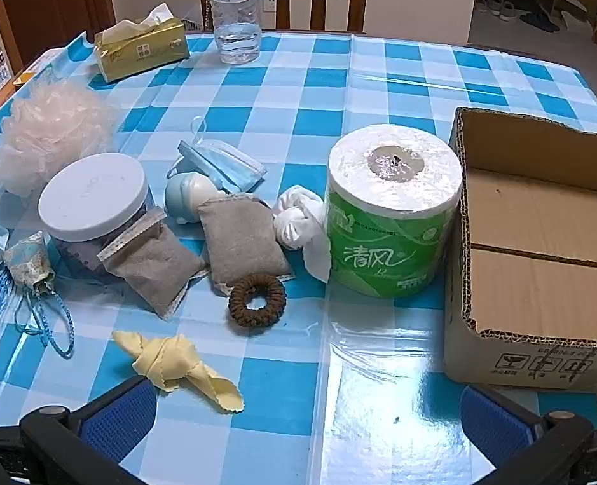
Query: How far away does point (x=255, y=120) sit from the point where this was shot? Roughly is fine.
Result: ~542 mm
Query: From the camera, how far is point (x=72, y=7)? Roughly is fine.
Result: ~1918 mm
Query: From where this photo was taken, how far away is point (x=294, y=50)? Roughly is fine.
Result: ~674 mm
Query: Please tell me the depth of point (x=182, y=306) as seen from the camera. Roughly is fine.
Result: ~366 mm
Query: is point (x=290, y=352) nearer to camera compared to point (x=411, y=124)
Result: yes
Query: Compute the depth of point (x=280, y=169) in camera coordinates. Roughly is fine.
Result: ~480 mm
